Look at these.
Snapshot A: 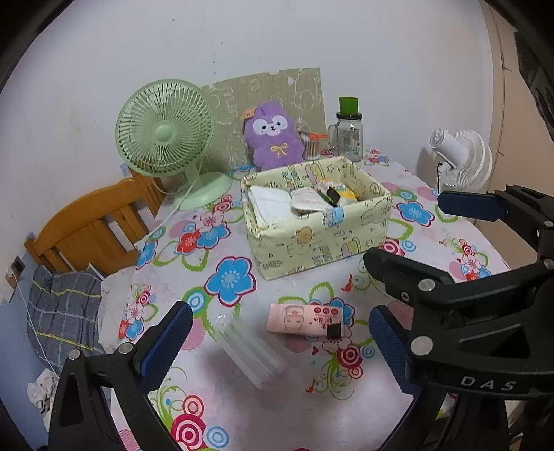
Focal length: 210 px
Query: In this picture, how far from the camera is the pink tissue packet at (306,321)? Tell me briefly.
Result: It's about 24.5 cm away.
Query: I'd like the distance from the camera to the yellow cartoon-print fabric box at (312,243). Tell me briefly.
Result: The yellow cartoon-print fabric box at (312,243) sits about 26.5 cm away.
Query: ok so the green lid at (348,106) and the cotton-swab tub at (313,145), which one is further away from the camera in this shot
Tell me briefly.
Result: The cotton-swab tub is more distant.
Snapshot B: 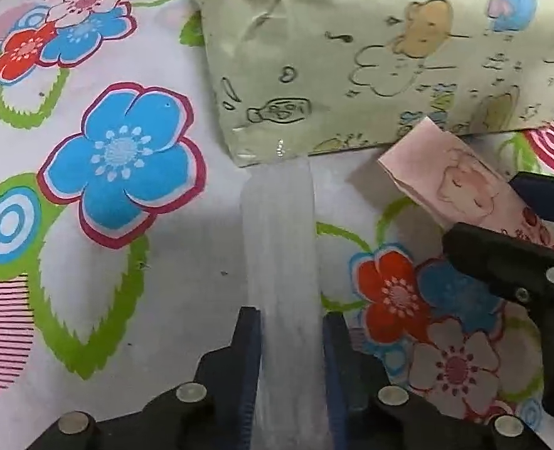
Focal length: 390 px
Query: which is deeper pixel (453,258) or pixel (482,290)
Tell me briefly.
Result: That's pixel (482,290).
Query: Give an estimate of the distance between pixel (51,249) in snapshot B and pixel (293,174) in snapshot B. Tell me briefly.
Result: It comes to 11.0 cm.
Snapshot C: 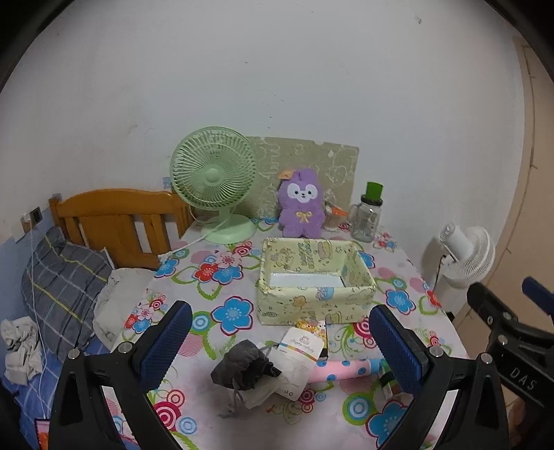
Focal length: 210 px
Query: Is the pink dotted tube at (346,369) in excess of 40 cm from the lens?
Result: no
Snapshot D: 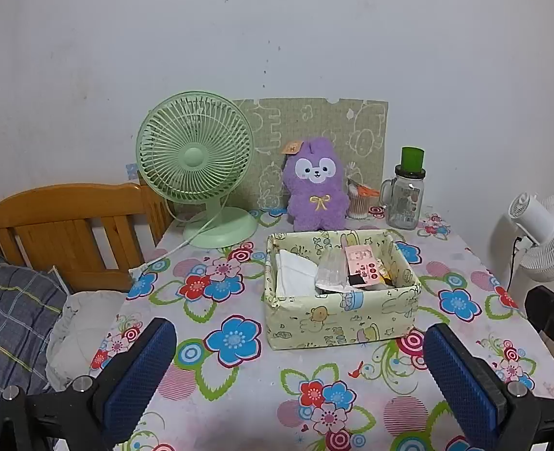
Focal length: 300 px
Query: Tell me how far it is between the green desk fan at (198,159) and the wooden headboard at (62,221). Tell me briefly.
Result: Around 62.6 cm, point to point.
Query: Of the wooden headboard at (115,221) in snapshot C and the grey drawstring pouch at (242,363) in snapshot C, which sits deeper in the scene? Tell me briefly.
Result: The wooden headboard lies farther out.
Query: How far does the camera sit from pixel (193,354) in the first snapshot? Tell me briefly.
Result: I'd estimate 23.8 cm.
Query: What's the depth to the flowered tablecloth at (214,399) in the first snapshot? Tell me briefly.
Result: Roughly 19.3 cm from the viewpoint.
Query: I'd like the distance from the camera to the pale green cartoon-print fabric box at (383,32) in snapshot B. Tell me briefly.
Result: It's about 10.7 cm away.
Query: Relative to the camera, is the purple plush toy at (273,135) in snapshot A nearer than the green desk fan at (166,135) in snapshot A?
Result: no
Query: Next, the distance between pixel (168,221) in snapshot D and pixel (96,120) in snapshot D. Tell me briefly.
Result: That's roughly 36.0 cm.
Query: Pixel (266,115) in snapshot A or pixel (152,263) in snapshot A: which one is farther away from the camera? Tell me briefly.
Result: I think pixel (266,115) in snapshot A.
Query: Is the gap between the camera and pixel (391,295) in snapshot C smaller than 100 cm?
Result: yes
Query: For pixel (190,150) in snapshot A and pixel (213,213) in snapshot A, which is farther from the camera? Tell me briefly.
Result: pixel (213,213) in snapshot A
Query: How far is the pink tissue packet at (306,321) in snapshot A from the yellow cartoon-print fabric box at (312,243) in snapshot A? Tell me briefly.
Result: Straight line: 9.7 cm.
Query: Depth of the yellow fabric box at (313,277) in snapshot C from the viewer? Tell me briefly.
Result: Around 48.0 cm.
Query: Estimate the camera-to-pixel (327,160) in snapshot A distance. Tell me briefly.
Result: It's 36.2 cm away.
